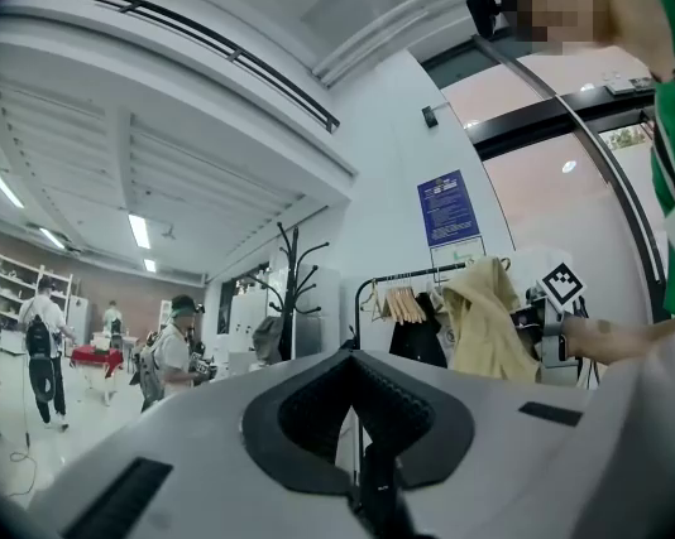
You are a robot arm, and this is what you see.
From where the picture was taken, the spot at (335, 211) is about 174.5 centimetres away.
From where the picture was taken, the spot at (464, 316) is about 30.9 centimetres away.
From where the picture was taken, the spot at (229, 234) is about 284.2 centimetres away.
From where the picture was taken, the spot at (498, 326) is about 22.3 centimetres away.
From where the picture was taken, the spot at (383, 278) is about 102.1 centimetres away.
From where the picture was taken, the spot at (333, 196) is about 159.0 centimetres away.
